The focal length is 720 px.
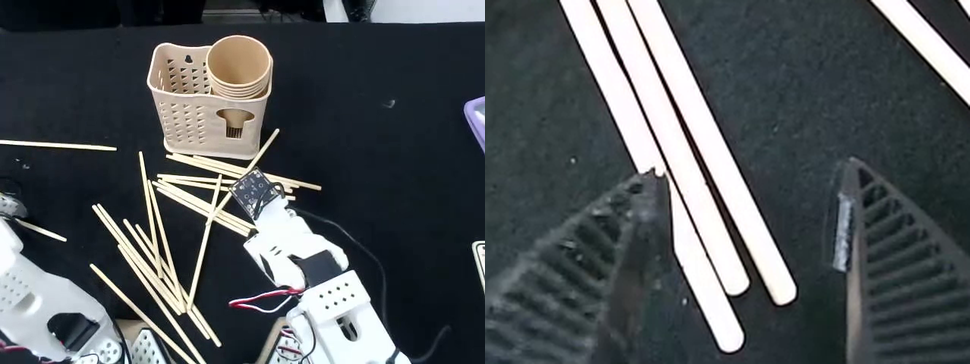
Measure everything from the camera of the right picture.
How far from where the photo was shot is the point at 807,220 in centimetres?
16.9

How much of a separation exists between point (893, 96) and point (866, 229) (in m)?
0.058

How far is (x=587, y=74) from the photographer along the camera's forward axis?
6.31 inches

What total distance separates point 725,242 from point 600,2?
0.197 ft

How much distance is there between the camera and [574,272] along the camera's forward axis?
0.370 feet

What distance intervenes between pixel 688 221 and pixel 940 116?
0.210 feet

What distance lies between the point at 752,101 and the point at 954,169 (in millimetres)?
51

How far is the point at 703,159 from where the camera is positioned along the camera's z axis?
0.540ft

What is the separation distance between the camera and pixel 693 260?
16.4 centimetres

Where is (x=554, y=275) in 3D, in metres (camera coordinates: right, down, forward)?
(-0.026, 0.014, 0.111)

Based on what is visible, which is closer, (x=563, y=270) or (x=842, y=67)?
(x=563, y=270)

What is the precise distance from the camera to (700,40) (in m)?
0.162

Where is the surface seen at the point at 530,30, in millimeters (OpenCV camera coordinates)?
(-44, -34, 158)

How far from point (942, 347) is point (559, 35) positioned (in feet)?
0.344

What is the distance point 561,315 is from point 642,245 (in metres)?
0.024

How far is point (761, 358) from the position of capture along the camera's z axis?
0.561 feet

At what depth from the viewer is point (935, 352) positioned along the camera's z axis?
0.318ft

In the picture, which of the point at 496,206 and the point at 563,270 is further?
the point at 496,206

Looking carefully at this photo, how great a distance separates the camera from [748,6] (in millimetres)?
163

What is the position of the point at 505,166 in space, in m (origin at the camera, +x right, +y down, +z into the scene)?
(-0.049, -0.004, 0.161)

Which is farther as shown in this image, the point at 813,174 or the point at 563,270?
the point at 813,174
